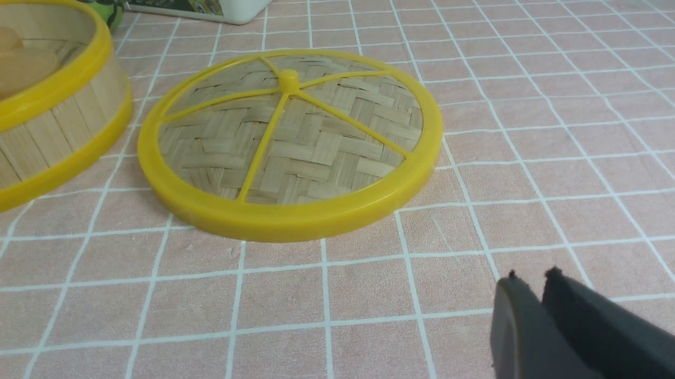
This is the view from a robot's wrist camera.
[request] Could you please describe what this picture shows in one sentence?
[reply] A round woven lid with a yellow rim lies on a pinkish tiled surface with pale lines, beside a partly visible yellow-rimmed steamer basket, with dark gripper tips at the lower right.
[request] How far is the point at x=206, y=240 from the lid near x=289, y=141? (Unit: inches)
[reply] about 3.3 inches
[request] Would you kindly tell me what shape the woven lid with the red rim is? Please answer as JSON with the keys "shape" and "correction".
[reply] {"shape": "round", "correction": "The rim of the woven lid is yellow, not red."}
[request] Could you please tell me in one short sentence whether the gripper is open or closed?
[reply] The gripper looks closed or nearly closed, with only a small gap visible between its tips.
